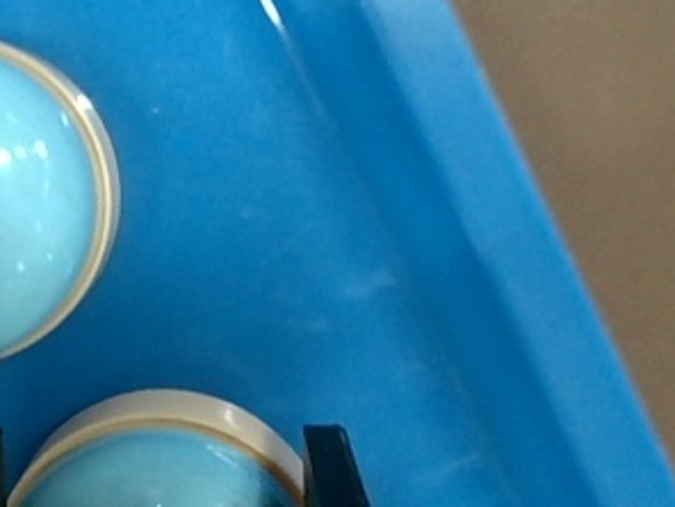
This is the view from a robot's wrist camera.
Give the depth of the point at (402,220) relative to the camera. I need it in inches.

Seen from the camera, the point at (402,220) lies at a depth of 7.0 inches.

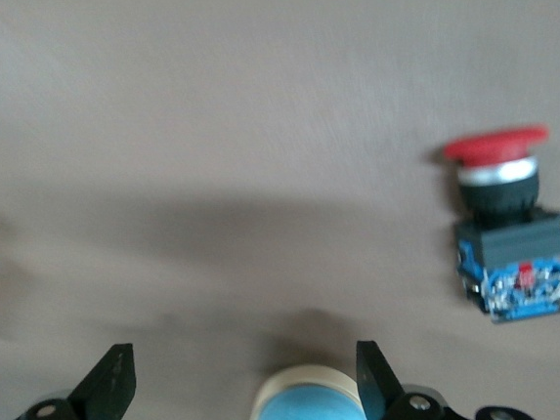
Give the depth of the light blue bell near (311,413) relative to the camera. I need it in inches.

Seen from the camera, the light blue bell near (311,413) lies at a depth of 6.8 inches.

